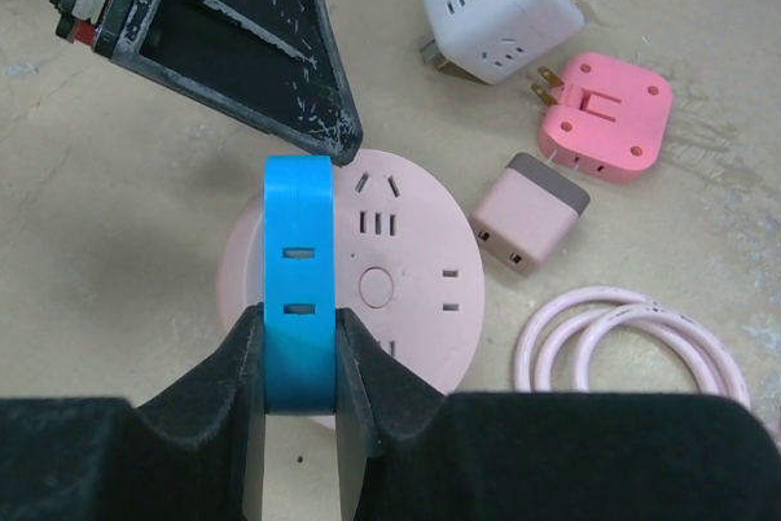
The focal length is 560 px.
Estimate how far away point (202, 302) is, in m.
0.28
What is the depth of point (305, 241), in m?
0.13
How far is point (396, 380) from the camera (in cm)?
8.9
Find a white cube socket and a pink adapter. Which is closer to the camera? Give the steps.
White cube socket: at (503, 9), depth ~ 26.0 cm
Pink adapter: at (609, 99), depth ~ 29.3 cm
Compare the depths: 26.0 < 29.3
Closer to the camera: white cube socket
